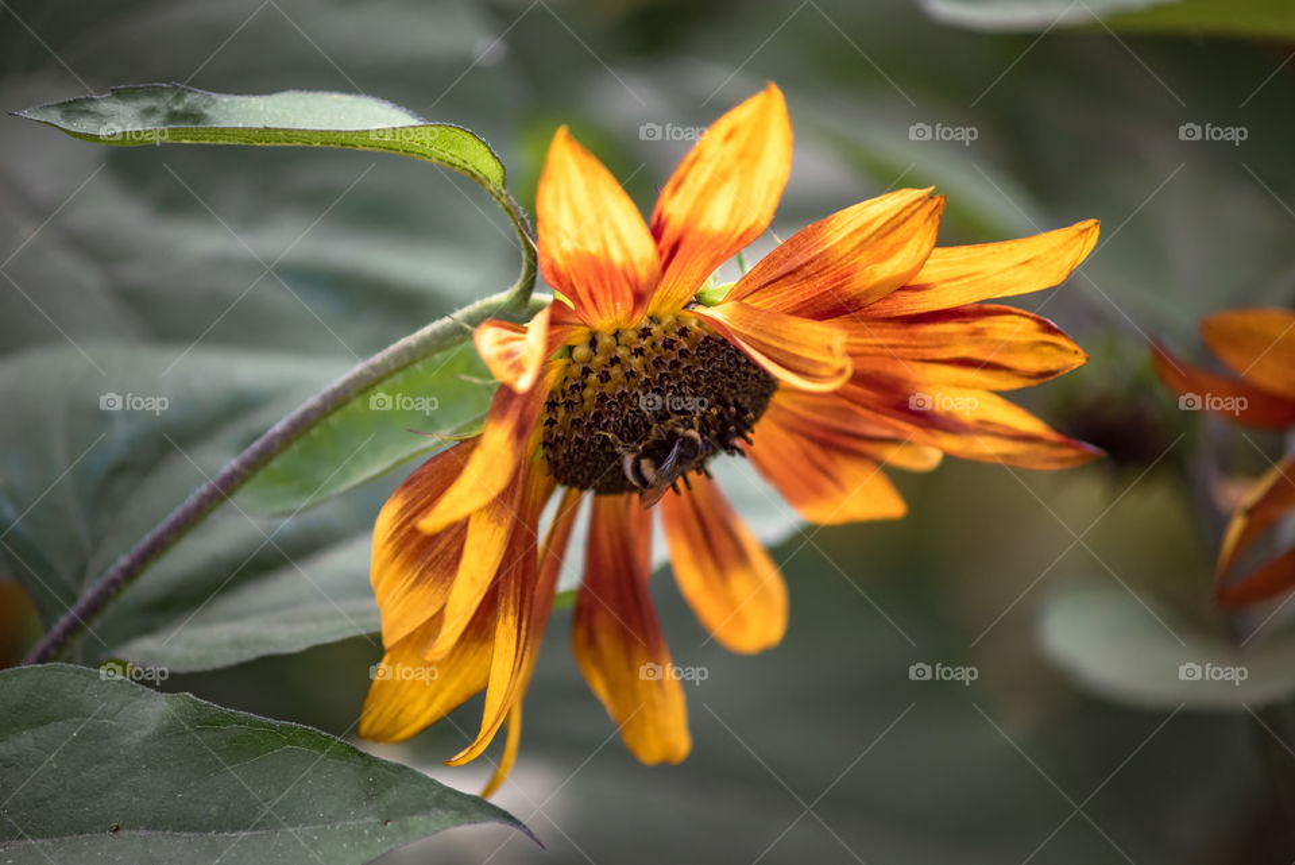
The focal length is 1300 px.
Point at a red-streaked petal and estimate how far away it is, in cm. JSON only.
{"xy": [627, 636], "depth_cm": 21.3}
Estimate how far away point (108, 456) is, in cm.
23.5
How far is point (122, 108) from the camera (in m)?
0.16
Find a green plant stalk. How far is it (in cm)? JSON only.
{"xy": [278, 443], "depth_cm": 17.1}
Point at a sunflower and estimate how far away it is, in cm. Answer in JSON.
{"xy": [689, 404], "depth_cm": 19.0}
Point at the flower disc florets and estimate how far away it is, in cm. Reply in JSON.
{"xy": [649, 405], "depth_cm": 18.8}
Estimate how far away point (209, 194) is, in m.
0.28
